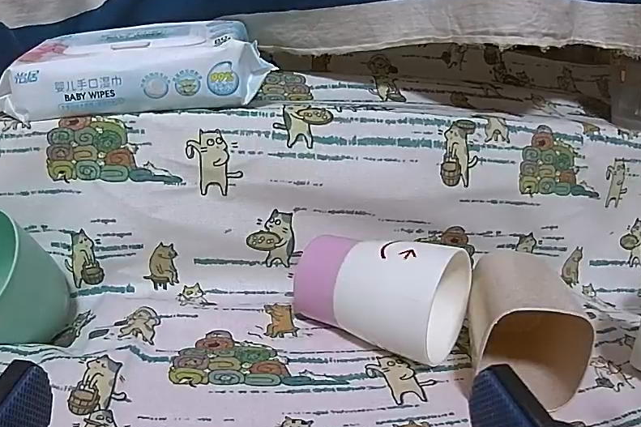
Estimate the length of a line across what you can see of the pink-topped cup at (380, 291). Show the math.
Real size ~ 6.7 cm
Edges: (371, 342), (389, 241)
Size in pixels = sqrt((389 - 371)**2 + (342 - 241)**2) = 103 px
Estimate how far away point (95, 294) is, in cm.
40.7
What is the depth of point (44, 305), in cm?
34.1
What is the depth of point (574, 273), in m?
0.439
